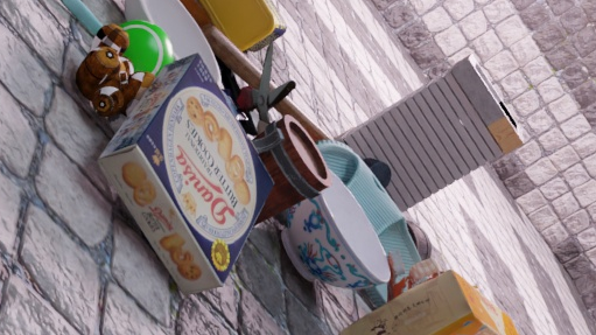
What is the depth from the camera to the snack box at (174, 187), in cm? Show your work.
Edge pixels: (136, 98), (237, 259)
Actual span across the line of sight ~ 15.7 cm
Apparent span = sqrt((237 - 136)**2 + (259 - 98)**2) = 190 px
Focal length ~ 1070 px
Depth = focal length * actual span / apparent span = 1070 * 15.7 / 190 = 88.4 cm
